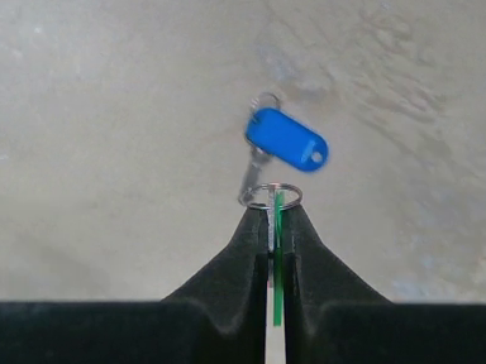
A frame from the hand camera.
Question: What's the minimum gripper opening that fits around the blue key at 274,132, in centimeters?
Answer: 2.2 centimeters

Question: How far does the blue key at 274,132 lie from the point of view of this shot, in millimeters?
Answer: 272 millimeters

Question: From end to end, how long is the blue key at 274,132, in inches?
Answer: 1.9 inches

